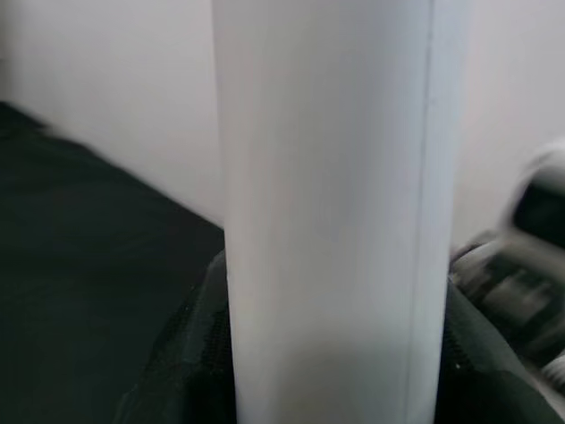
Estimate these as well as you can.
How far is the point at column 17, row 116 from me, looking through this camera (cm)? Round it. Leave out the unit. 74
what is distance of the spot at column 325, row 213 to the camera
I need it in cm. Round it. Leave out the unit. 6
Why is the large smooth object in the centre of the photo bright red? The large smooth object in the centre is not red but white or pale grey.
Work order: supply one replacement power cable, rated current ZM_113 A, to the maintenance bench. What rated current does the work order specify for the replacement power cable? The work order specifies a rated current of ZM_113 A.
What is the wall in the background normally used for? Enclosing or dividing a space
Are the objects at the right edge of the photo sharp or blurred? They are blurred
